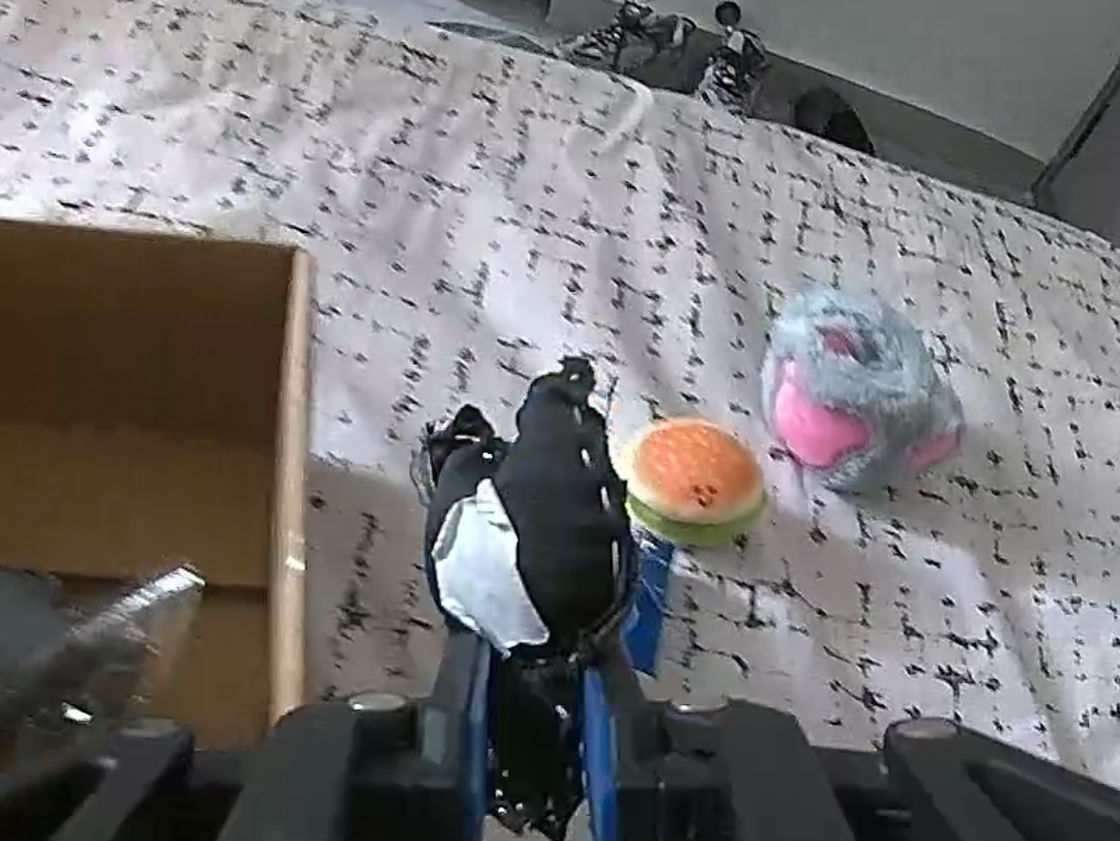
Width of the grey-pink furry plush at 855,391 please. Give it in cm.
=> 8 cm
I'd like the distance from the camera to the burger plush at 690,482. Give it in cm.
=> 40 cm
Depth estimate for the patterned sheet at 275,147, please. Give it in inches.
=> 20 in
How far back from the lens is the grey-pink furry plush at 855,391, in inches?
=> 17 in
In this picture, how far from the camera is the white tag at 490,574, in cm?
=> 14 cm
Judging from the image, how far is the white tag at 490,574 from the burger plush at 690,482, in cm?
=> 27 cm
